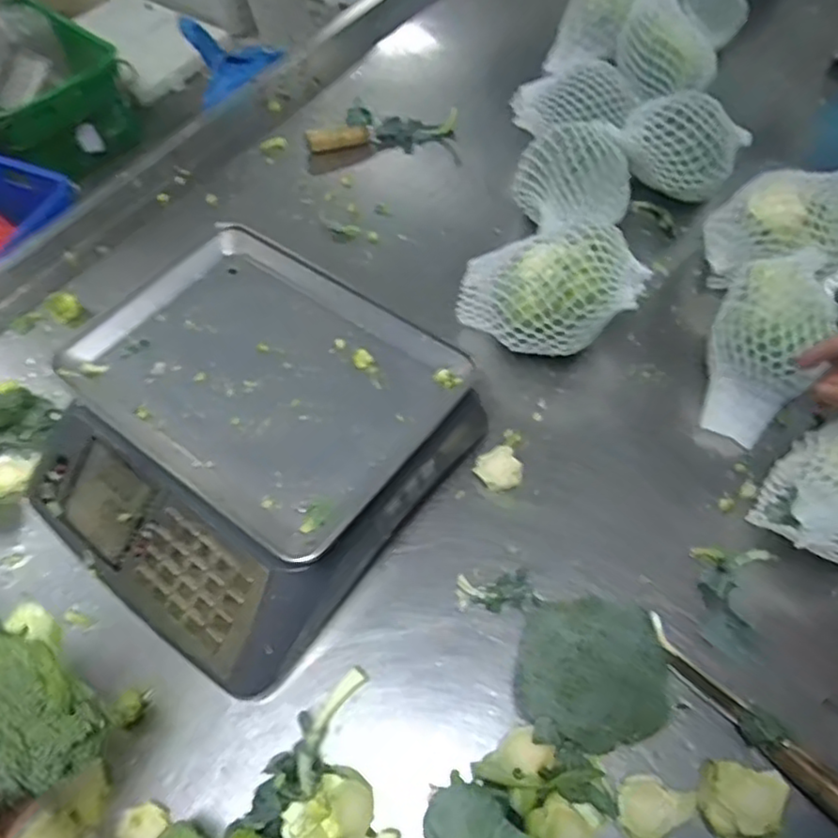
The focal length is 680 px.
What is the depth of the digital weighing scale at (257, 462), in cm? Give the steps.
Edges: (404, 318), (149, 627)
Physical span ≈ 37.1 cm
Span in pixels = sqrt((404 - 149)^2 + (627 - 318)^2) = 401 px
Depth = focal length * physical span / span in pixels = 680 * 37.1 / 401 = 62.9 cm
